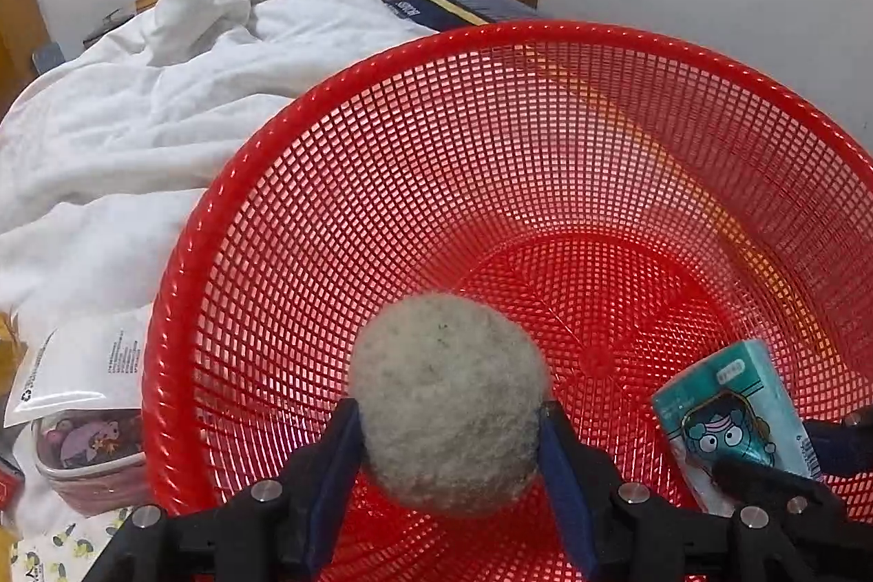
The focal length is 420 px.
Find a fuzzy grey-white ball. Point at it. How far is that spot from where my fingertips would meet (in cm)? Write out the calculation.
Where the fingertips would meet: pixel (448, 409), depth: about 13.1 cm
Fuzzy grey-white ball: pixel (449, 383), depth: about 10.3 cm
Forward = object depth - fingertip depth = 10.3 - 13.1 = -2.8 cm
Right of the fingertips: about 0.0 cm
Down from the fingertips: about -1.4 cm
Distance = sqrt(forward^2 + right^2 + down^2) = sqrt((-2.8)^2 + 0.0^2 + (-1.4)^2) = 3.1 cm
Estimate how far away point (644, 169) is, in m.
0.225
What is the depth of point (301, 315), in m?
0.170
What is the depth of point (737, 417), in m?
0.123
